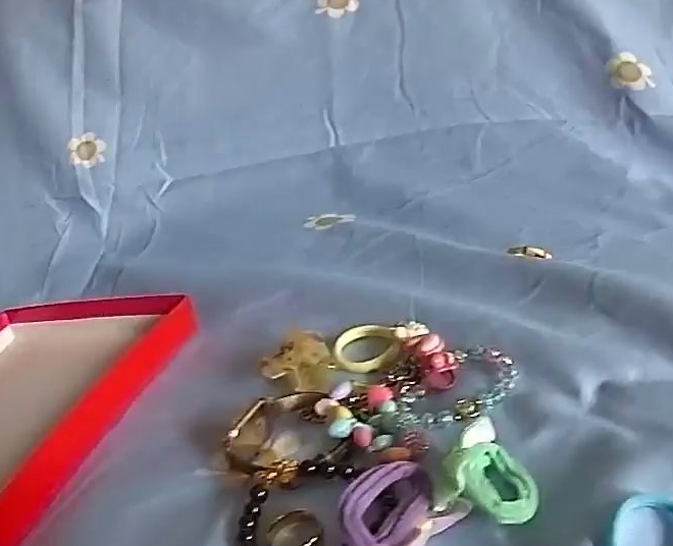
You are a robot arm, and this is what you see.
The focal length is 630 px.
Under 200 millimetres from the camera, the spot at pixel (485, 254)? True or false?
false
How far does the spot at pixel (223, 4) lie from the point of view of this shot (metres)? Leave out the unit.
0.701
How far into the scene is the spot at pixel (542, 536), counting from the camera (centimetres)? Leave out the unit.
19.4
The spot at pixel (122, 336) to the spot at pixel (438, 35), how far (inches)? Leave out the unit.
17.5
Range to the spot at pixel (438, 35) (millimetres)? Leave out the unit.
649
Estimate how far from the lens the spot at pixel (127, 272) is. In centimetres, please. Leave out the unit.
57.2
